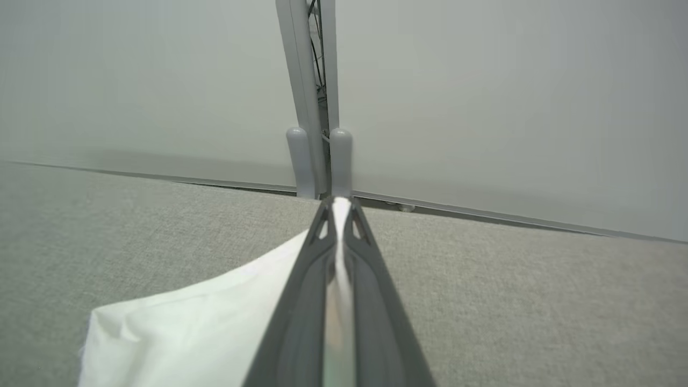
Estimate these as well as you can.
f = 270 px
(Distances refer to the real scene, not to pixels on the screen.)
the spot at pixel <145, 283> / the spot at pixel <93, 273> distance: 4.1 centimetres
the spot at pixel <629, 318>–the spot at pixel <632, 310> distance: 0.8 centimetres
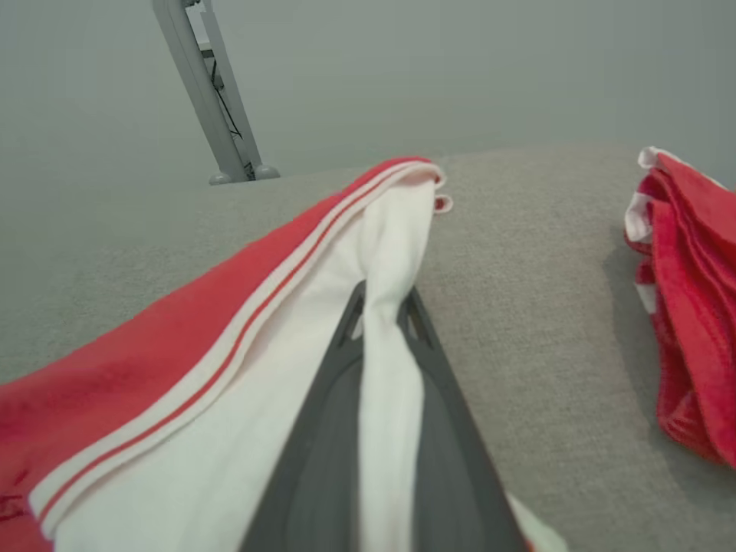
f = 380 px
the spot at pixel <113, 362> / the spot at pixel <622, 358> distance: 21.2 centimetres
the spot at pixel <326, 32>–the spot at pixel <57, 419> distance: 55.1 centimetres
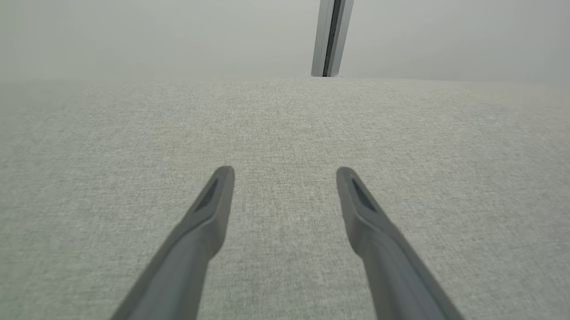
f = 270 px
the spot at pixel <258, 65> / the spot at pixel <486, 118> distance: 47.9 centimetres
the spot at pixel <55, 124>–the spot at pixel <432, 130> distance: 32.5 centimetres
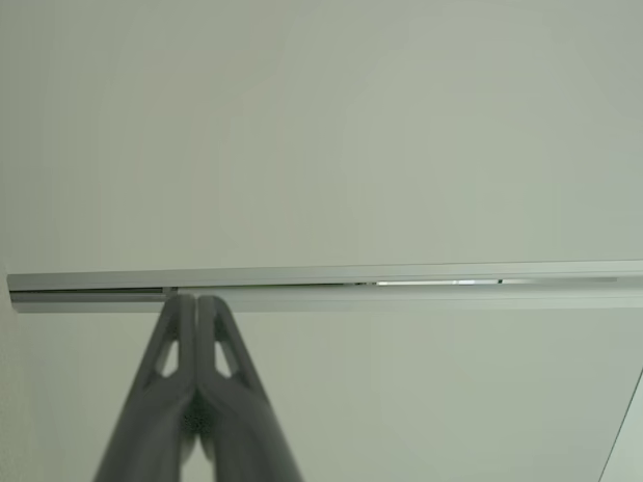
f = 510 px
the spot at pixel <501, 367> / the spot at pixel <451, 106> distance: 43.5 centimetres
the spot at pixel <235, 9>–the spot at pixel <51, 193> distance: 33.3 centimetres
